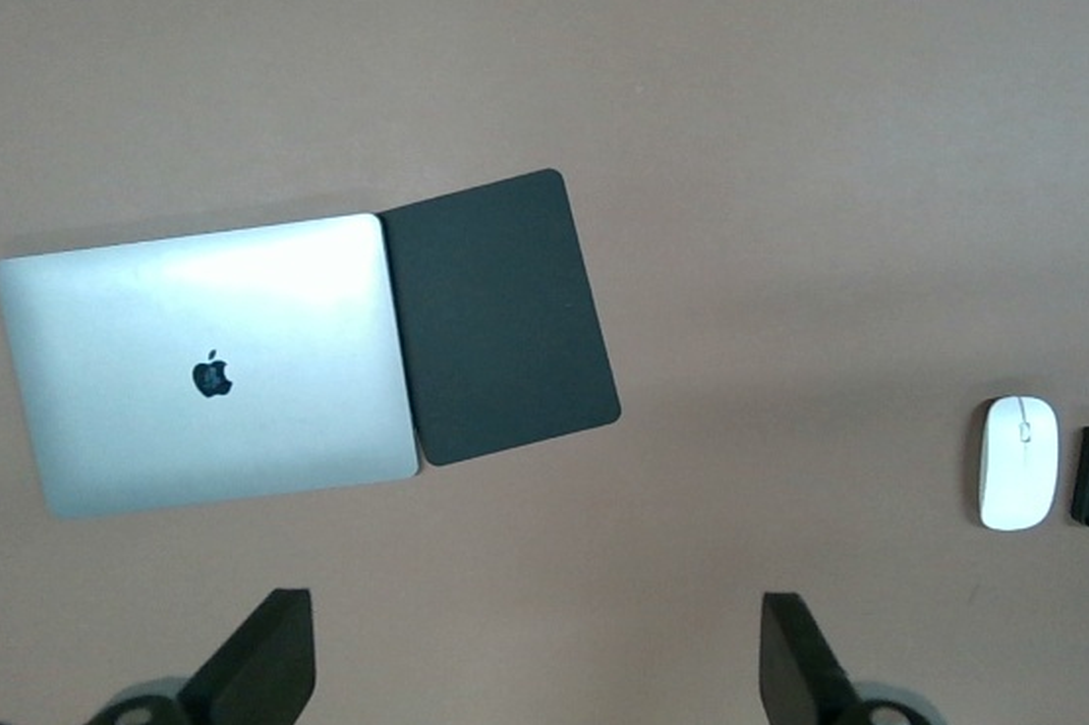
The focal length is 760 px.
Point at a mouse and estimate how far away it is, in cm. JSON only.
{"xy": [1021, 425], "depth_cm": 60.6}
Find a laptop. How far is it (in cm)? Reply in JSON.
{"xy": [205, 366], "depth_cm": 59.2}
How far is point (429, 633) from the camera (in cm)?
63.7
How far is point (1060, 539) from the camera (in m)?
0.643
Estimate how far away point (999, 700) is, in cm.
65.8
